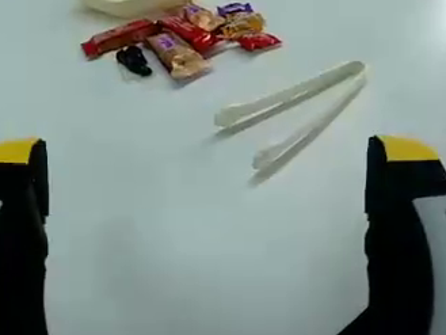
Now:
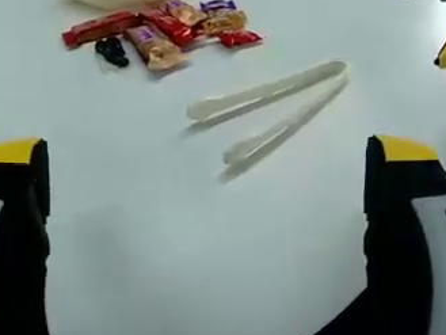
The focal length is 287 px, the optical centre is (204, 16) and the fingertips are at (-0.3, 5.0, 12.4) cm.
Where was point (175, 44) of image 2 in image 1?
[196, 51]
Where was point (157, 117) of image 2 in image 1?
[180, 125]
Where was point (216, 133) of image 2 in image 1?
[238, 140]
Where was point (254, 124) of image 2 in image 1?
[277, 129]
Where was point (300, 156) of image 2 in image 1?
[322, 159]
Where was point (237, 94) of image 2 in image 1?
[260, 99]
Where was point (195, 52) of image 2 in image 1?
[216, 57]
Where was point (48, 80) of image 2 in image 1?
[69, 92]
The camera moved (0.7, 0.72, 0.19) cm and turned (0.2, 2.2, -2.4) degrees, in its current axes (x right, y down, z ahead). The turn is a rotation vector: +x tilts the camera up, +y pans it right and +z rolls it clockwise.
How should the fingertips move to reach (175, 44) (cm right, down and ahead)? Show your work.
In image 1: (196, 51)
Lens distortion: small
Without the rotation = (196, 51) rotated by (-0.2, -2.2, 2.4) degrees = (183, 51)
Parallax in x = 183 − 175 = 8 px, too small to triangulate
Depth ≈ 27.2 cm
Right of the camera = (x − centre x) × depth ÷ focal length = (175 − 204) × 27.2 ÷ 287 = -2.7 cm
Down from the camera = (y − centre y) × depth ÷ focal length = (44 − 16) × 27.2 ÷ 287 = 2.7 cm
From the fingertips = (right, down, depth) − fingertips = (-2.7, 2.7, 27.2) − (-0.3, 5.0, 12.4) = (-2.4, -2.3, 14.8) cm
Between the fingers? no
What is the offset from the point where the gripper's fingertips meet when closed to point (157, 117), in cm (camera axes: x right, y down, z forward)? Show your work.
In image 1: (180, 125)
Lens distortion: small
Without the rotation = (180, 125) rotated by (-0.2, -2.2, 2.4) degrees = (164, 125)
Parallax in y = 125 − 117 = 8 px, too small to triangulate
Depth ≈ 19.3 cm
Right of the camera ≈ -3.3 cm
Down from the camera ≈ 7.1 cm
From the fingertips = (right, down, depth) − fingertips = (-3.3, 7.1, 19.3) − (-0.3, 5.0, 12.4) = (-3.0, 2.1, 6.9) cm
Between the fingers? no
